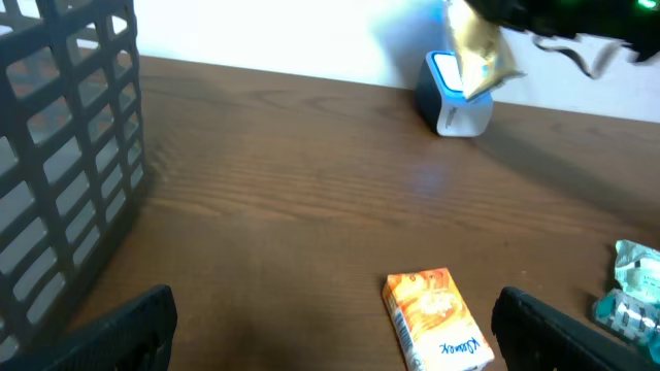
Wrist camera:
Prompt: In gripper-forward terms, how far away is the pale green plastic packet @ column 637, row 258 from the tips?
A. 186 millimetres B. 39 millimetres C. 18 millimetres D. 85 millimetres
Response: A. 186 millimetres

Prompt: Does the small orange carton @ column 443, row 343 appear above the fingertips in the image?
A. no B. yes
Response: A. no

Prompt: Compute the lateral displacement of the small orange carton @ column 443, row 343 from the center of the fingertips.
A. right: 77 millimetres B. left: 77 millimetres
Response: A. right: 77 millimetres

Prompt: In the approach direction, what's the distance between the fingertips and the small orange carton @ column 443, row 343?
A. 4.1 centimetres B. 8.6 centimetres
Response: B. 8.6 centimetres

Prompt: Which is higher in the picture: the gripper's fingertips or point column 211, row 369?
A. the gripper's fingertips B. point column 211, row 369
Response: A. the gripper's fingertips

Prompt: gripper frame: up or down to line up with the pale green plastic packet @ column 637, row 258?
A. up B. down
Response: B. down

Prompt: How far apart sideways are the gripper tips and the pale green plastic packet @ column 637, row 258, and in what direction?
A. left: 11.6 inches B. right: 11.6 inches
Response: B. right: 11.6 inches

